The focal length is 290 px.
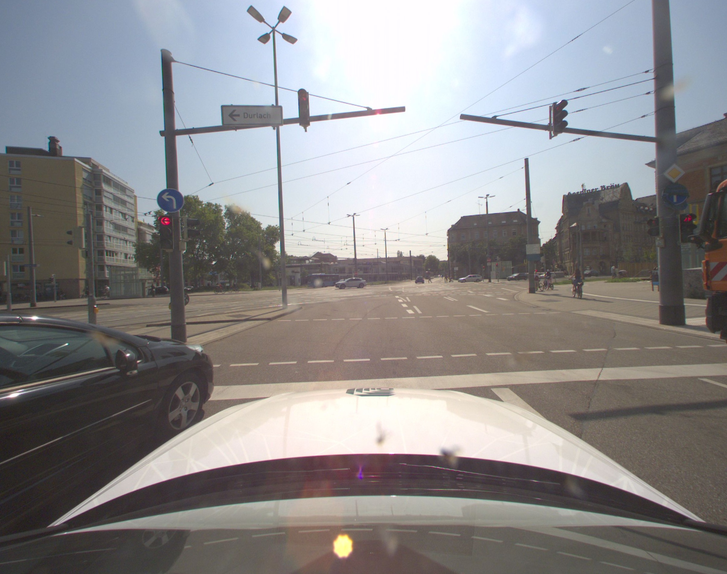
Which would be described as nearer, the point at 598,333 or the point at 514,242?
the point at 598,333

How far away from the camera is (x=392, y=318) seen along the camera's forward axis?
37.2ft

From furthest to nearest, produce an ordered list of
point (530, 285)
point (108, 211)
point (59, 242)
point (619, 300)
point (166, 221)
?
point (166, 221)
point (108, 211)
point (59, 242)
point (530, 285)
point (619, 300)

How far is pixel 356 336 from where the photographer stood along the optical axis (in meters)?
7.77

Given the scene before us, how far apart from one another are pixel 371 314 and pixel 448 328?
4.68m

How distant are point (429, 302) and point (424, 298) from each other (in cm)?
294

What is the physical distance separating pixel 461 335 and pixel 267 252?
71950 mm

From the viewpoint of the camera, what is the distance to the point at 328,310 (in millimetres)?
14842

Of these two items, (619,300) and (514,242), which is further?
(514,242)

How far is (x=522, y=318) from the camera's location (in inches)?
422

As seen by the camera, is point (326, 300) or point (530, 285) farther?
point (530, 285)

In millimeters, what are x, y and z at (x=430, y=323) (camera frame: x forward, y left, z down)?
(9777, -2244, 1195)

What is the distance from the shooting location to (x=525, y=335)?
24.7 feet

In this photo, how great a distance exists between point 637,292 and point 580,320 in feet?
36.3

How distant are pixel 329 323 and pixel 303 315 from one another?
2.75 meters

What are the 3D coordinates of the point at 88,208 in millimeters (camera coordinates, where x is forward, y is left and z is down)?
(51092, 48301, -13629)

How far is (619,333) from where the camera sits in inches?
295

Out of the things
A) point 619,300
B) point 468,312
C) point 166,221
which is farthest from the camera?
point 166,221

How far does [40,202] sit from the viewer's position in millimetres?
46418

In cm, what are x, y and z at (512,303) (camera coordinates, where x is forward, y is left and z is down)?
(1594, -819, 92)

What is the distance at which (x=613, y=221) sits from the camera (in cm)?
7853

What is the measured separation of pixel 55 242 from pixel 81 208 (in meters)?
6.54

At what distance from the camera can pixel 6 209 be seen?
4530cm
